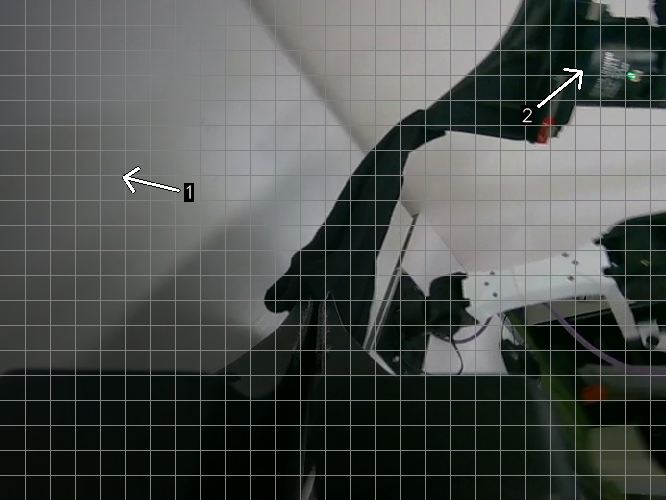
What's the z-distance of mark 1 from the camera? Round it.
approximately 46 cm

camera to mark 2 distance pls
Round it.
approximately 28 cm

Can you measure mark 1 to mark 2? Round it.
approximately 45 cm

